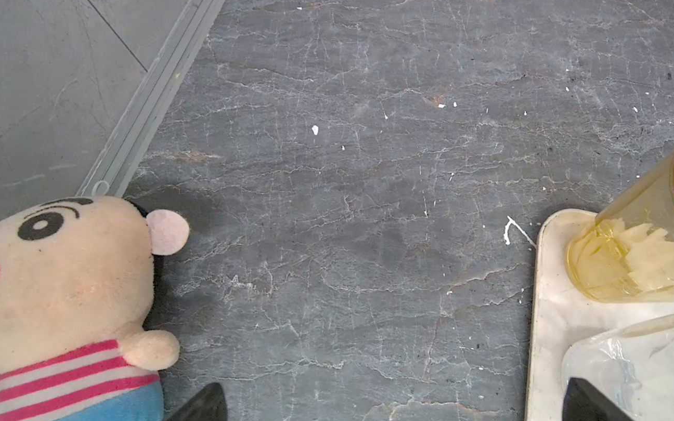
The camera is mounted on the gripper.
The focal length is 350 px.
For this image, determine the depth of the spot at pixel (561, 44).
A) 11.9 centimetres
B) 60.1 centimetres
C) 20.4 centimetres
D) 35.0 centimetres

D

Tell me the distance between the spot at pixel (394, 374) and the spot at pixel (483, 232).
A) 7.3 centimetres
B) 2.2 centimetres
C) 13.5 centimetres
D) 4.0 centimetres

C

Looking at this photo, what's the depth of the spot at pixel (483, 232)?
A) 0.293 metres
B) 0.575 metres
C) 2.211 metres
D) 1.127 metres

A

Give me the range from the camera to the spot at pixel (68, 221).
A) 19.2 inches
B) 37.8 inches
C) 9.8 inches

C

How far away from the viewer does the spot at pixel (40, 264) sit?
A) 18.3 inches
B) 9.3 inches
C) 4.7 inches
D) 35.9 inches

B

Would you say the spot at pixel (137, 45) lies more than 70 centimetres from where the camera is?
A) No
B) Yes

A

